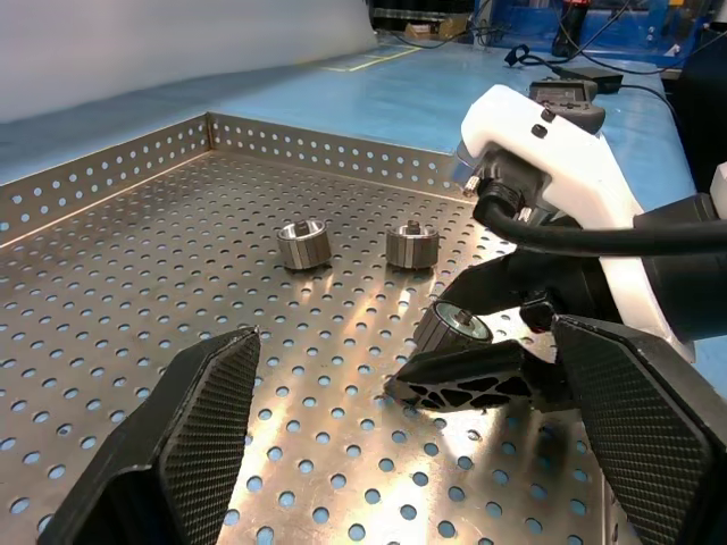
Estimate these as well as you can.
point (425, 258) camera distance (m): 0.298
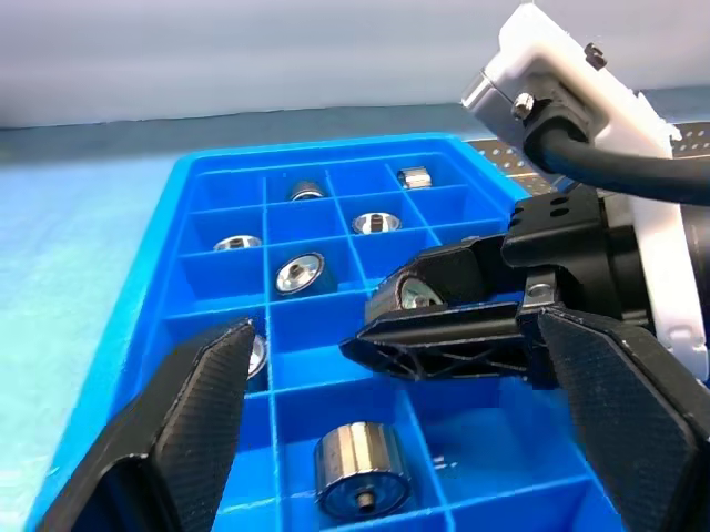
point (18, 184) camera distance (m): 0.399
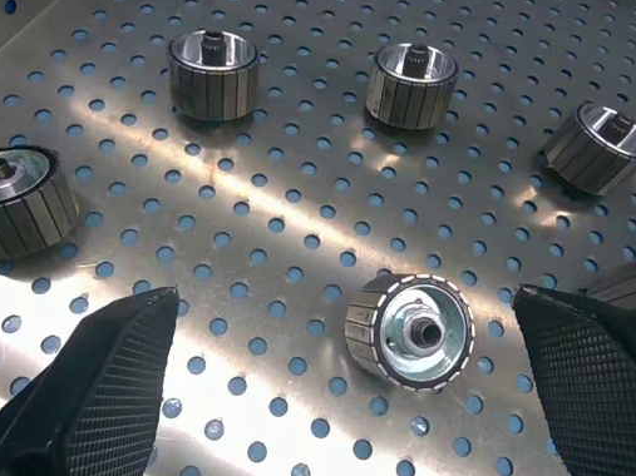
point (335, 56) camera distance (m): 0.257
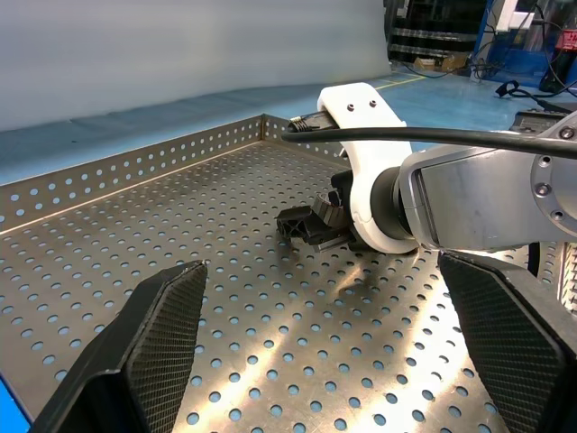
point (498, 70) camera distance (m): 1.095
